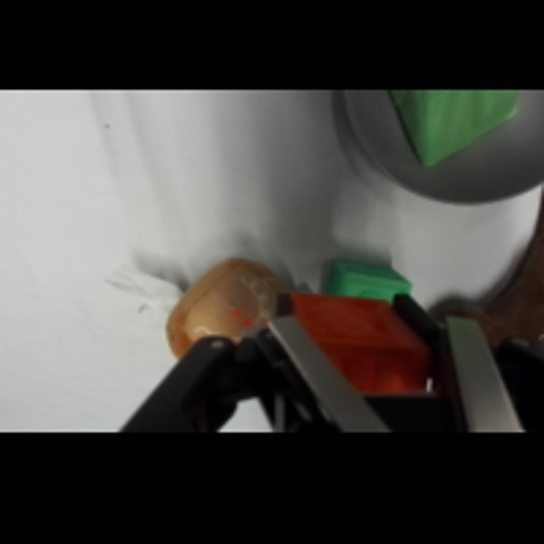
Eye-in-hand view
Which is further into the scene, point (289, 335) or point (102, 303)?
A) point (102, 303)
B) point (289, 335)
A
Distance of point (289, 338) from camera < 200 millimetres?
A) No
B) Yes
B
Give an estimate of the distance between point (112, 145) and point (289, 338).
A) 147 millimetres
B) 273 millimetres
B
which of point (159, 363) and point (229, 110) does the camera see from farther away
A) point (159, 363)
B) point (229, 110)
A
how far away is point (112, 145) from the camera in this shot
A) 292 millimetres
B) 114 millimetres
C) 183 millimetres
A
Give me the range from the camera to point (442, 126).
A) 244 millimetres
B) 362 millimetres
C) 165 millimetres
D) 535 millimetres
A
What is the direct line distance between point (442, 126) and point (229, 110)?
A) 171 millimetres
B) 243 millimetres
A
